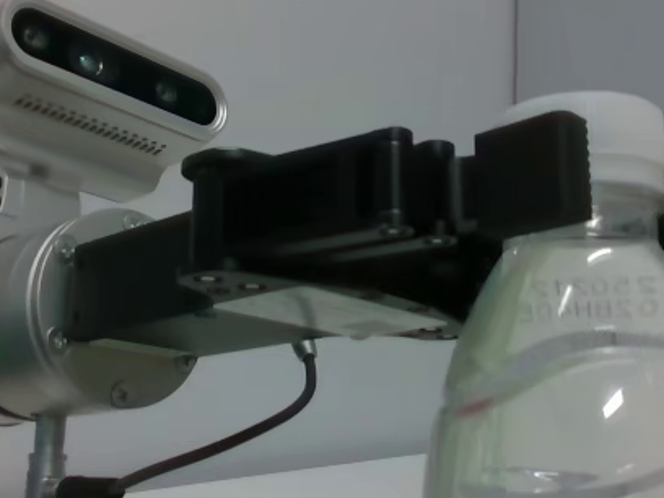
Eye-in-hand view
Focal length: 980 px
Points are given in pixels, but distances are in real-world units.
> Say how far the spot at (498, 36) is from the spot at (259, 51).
20.0 centimeters
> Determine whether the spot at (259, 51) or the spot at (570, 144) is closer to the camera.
the spot at (570, 144)
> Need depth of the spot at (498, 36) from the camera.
79.0 centimeters
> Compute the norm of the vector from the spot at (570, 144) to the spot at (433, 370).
67.9 centimeters
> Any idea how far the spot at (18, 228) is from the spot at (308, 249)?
15.0 centimeters
